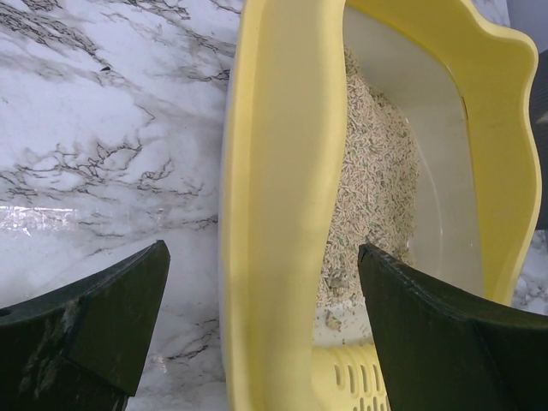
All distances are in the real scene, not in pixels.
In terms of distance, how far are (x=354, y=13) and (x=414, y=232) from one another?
0.800 ft

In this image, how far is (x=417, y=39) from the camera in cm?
32.3

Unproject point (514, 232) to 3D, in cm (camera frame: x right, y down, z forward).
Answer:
(21.7, 2.1, 30.2)

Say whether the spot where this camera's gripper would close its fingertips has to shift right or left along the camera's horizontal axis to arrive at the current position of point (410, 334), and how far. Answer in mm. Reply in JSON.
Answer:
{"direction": "right", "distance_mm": 44}

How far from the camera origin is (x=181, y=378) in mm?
245

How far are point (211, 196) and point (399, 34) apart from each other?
0.236 metres

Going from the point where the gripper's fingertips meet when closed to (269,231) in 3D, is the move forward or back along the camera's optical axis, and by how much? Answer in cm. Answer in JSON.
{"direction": "forward", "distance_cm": 3.9}

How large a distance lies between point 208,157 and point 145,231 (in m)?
0.080

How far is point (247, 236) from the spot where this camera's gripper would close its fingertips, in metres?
0.051

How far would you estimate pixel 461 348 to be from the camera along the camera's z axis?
0.067 meters

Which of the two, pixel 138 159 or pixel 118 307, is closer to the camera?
pixel 118 307

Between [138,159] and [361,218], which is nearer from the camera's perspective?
[138,159]

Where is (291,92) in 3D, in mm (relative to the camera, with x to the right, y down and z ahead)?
(9, -65, 188)

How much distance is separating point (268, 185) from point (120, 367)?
118mm

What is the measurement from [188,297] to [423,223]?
0.285m

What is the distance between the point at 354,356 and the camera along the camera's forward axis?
0.761 feet

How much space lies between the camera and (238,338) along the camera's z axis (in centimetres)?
18.8

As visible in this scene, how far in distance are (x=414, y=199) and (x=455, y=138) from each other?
0.265ft

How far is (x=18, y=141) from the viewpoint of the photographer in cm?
21.5

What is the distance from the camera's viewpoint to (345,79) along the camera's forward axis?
17.5cm

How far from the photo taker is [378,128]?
36.5 cm

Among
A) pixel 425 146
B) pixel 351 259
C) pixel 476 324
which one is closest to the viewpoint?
pixel 476 324

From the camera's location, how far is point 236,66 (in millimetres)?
217

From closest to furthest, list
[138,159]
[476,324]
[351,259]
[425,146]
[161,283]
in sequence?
[476,324] < [161,283] < [138,159] < [351,259] < [425,146]

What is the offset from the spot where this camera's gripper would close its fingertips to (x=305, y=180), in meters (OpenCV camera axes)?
(0.021, -0.034, 0.025)

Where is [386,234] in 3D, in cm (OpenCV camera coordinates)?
(12.1, 2.7, 36.7)

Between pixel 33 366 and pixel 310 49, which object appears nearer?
pixel 33 366
